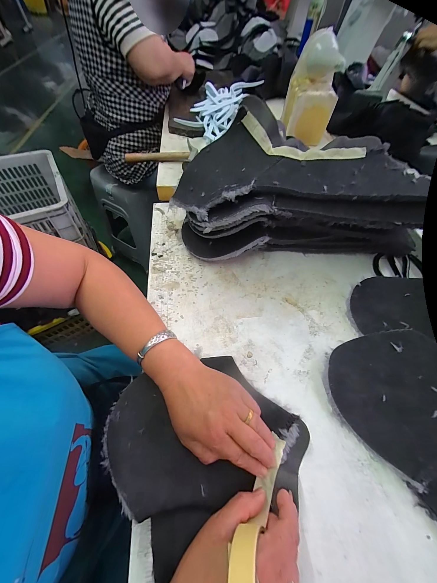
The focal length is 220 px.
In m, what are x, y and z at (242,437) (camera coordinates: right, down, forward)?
(0.026, 0.157, 0.234)

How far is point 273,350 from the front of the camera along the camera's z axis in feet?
1.126

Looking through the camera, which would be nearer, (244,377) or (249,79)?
(244,377)

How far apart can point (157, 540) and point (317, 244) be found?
0.485 m

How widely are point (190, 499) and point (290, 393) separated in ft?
0.565

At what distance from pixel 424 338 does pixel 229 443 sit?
0.331 m

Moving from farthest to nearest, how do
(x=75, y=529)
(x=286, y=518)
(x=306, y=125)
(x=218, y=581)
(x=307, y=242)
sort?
(x=306, y=125) → (x=307, y=242) → (x=75, y=529) → (x=286, y=518) → (x=218, y=581)

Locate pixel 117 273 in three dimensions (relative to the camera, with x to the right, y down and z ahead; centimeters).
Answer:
(-14.5, -2.5, 31.2)

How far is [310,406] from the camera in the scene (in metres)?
0.302

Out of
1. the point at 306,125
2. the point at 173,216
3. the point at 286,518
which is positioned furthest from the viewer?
the point at 306,125

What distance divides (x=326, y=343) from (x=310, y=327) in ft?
0.115

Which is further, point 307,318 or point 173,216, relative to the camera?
point 173,216

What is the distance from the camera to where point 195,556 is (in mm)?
190

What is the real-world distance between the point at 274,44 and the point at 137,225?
3.612 feet

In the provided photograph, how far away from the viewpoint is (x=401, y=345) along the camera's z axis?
1.071 ft

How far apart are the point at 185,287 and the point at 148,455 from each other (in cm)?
24.7

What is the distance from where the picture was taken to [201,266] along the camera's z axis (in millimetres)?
428

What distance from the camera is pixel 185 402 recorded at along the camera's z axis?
254 mm

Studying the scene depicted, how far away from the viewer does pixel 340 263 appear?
1.470 ft

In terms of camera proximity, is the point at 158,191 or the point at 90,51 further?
the point at 90,51

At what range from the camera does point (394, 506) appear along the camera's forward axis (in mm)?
249

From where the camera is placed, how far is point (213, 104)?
0.683 meters

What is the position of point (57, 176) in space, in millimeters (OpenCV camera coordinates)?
(-494, -353, 667)
